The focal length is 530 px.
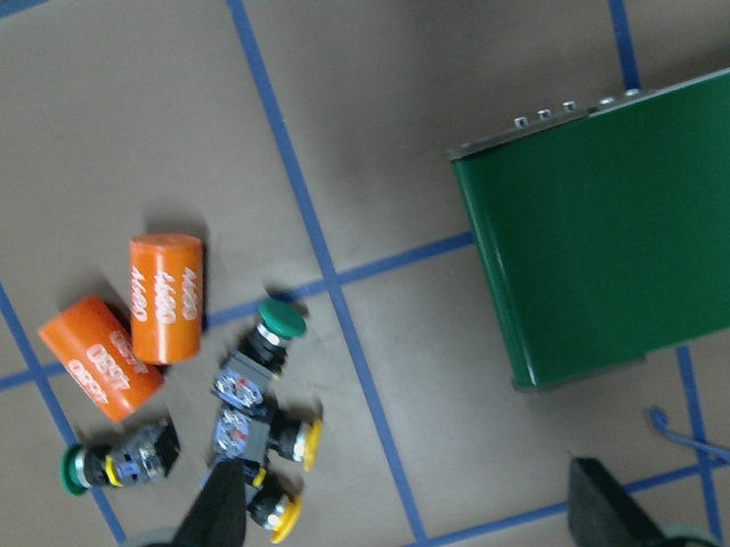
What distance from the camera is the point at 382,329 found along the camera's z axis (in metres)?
0.40

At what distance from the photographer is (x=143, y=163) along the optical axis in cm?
37.3

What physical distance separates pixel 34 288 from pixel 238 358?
0.17 m

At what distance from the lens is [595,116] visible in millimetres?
296

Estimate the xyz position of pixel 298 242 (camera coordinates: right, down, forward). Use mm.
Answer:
(-52, -23, 386)

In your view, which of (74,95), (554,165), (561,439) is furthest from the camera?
(561,439)

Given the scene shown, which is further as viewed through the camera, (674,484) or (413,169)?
(674,484)

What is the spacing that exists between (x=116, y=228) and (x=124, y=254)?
0.065 ft

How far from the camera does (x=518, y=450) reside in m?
0.43

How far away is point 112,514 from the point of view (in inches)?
17.27

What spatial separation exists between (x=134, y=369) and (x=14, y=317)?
0.11 m

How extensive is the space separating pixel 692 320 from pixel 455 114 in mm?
201

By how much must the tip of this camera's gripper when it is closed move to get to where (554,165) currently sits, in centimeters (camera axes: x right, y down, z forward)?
(9.4, -12.0, 14.2)

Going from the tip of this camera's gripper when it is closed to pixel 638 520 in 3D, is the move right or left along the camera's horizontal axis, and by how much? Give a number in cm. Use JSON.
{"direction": "right", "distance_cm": 4.5}

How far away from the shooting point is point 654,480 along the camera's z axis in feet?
1.41

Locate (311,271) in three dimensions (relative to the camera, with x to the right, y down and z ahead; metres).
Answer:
(-0.043, -0.001, 0.392)

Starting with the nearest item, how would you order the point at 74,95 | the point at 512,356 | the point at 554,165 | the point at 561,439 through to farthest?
the point at 554,165, the point at 512,356, the point at 74,95, the point at 561,439

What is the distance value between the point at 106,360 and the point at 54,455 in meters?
0.13

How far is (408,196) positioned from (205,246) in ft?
0.50

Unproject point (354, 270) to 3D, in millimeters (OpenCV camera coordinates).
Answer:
(-12, -2, 391)

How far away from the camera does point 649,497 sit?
0.44 metres

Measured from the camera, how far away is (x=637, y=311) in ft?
1.05

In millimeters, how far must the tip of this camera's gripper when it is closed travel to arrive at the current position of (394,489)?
299

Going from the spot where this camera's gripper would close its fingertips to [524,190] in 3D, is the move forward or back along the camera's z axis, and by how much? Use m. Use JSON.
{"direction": "forward", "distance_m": 0.145}

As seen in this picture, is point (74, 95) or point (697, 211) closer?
point (697, 211)

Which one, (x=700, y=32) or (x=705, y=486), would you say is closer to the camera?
(x=700, y=32)

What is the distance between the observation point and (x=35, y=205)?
380mm
